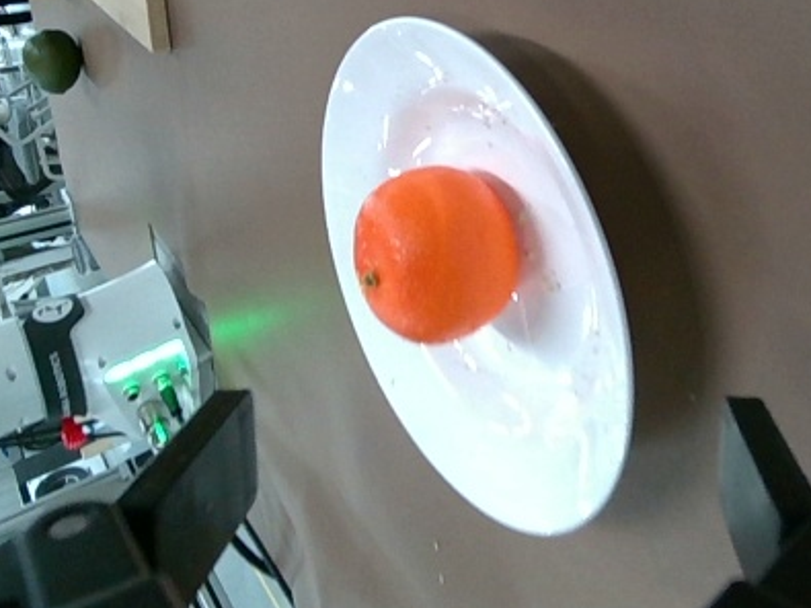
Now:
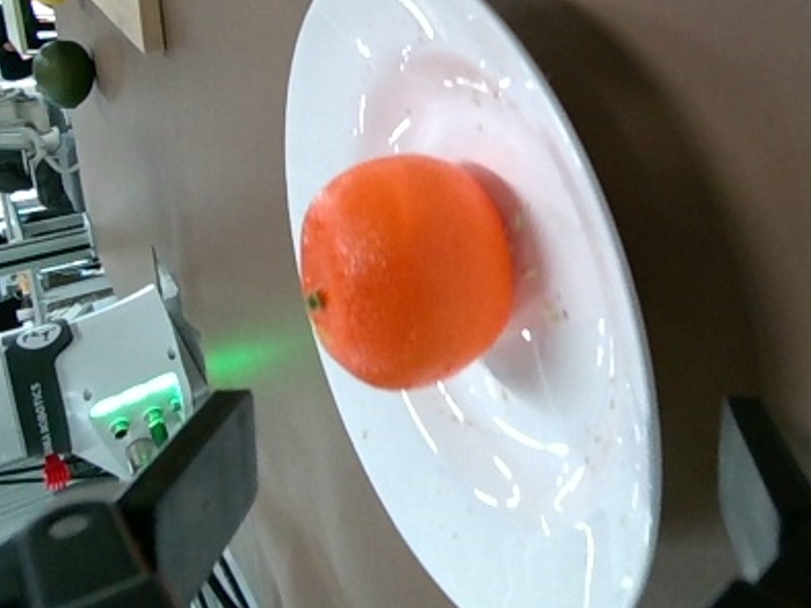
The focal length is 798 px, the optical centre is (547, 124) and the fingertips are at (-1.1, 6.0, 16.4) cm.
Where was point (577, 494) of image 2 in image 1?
[569, 417]
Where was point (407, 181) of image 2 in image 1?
[439, 189]
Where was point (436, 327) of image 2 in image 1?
[464, 297]
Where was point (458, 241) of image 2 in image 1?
[479, 233]
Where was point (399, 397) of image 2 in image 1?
[421, 352]
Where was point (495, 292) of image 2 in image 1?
[506, 270]
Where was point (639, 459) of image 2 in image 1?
[617, 389]
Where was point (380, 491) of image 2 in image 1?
[407, 425]
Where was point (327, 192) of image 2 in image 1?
[376, 197]
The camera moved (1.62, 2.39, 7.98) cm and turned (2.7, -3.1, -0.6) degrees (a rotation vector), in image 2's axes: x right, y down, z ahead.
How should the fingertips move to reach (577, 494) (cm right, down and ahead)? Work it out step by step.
Same point in image 1: (569, 417)
Lens distortion: small
With the camera's turn undone = (569, 417) rotated by (-2.7, 3.1, 0.6) degrees = (610, 462)
Shift in x = 610 - 577 = 33 px
Pixels from centre = 610 - 547 = 63 px
Depth = (focal length * move right - pixels from centre * move ahead) / shift = (798 * 1.62 - 63 * 7.98) / 33 = (1292.76 - 502.74) / 33 = 790.02 / 33 = 23.9 cm
Right of the camera = (x - centre x) * depth / focal length = (577 - 547) * 23.9 / 798 = 0.9 cm
Down from the camera = (y - centre y) * depth / focal length = (494 - 124) * 23.9 / 798 = 11.1 cm
From the fingertips = (right, down, depth) - fingertips = (0.9, 11.1, 23.9) - (-1.1, 6.0, 16.4) = (2.0, 5.1, 7.5) cm
Would closing now pinch that exact spot? no
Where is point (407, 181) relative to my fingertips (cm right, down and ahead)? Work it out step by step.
Same point in image 1: (439, 189)
Lens distortion: small
With the camera's turn undone = (439, 189) rotated by (-2.7, 3.1, 0.6) degrees = (481, 226)
Shift in x = 481 - 407 = 74 px
Pixels from centre = 481 - 547 = -66 px
Depth = (focal length * move right - pixels from centre * move ahead) / shift = (798 * 1.62 - (-66) * 7.98) / 74 = (1292.76 - (-526.68)) / 74 = 1819.44 / 74 = 24.6 cm
Right of the camera = (x - centre x) * depth / focal length = (407 - 547) * 24.6 / 798 = -4.3 cm
Down from the camera = (y - centre y) * depth / focal length = (181 - 124) * 24.6 / 798 = 1.8 cm
From the fingertips = (right, down, depth) - fingertips = (-4.3, 1.8, 24.6) - (-1.1, 6.0, 16.4) = (-3.2, -4.2, 8.2) cm
Would closing now pinch that exact spot? no
